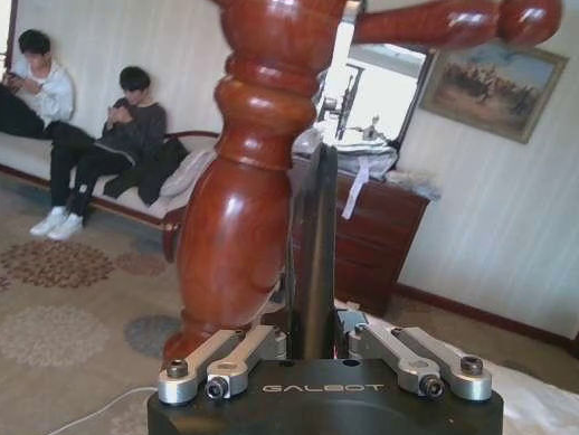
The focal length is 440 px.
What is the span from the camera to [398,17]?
26.9 cm

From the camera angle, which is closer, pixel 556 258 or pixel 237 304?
pixel 237 304

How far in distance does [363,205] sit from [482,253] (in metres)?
1.16

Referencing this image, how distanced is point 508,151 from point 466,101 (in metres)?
0.48

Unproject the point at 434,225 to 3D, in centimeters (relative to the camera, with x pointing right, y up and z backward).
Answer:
(111.1, -6.2, -338.9)

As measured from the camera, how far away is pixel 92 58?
3.39 m

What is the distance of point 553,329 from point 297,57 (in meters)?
3.94

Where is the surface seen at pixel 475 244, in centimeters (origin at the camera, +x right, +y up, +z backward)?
(143.0, -20.8, -338.5)

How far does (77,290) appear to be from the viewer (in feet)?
7.53

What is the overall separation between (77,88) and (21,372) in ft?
8.21

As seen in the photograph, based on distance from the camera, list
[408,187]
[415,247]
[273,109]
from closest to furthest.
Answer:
[273,109] < [408,187] < [415,247]

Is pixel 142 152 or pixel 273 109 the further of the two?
pixel 142 152

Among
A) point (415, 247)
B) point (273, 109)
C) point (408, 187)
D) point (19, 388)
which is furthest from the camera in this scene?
point (415, 247)

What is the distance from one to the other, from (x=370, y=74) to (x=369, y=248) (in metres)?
1.24

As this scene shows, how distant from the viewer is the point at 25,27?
3.40m

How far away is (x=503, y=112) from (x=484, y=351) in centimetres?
168.1

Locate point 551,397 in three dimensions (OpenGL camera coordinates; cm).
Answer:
(86.7, -59.6, -144.7)

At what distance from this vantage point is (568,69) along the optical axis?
9.848 feet

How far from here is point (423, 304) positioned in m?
3.51

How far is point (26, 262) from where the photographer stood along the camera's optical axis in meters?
2.40

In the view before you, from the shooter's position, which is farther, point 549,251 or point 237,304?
point 549,251

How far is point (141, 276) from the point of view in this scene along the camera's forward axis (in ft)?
8.58

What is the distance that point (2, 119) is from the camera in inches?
118.10
